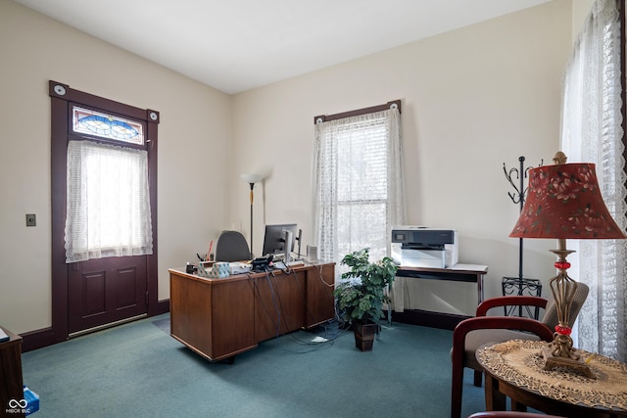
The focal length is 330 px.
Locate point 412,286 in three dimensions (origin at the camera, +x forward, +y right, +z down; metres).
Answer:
(3.67, 1.11, 0.86)

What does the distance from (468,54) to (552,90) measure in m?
0.88

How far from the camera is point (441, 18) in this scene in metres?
3.31

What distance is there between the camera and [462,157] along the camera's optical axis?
3.45 m

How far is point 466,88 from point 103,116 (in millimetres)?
3969

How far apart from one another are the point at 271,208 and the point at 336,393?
2.96 meters

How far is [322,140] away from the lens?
427 cm

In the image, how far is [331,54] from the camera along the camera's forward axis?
4.03 metres

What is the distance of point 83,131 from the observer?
3496 mm

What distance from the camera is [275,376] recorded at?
2.50 meters

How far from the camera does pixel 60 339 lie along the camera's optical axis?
323 centimetres

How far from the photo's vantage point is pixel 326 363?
2713 millimetres

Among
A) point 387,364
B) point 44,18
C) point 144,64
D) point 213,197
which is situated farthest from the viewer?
point 213,197

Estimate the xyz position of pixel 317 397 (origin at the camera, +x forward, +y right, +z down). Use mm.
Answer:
(2209, 30, 1267)

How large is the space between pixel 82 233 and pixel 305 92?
315 centimetres

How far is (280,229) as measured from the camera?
3238 mm

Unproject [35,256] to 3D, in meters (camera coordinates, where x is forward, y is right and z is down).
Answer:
(3.14, -2.65, 0.46)

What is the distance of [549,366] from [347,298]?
5.97ft

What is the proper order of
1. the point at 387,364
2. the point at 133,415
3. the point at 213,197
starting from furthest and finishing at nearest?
the point at 213,197 > the point at 387,364 > the point at 133,415

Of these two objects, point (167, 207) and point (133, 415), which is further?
point (167, 207)

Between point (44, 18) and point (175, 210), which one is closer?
point (44, 18)

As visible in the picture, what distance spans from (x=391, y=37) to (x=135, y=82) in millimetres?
3068

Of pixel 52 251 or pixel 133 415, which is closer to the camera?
pixel 133 415
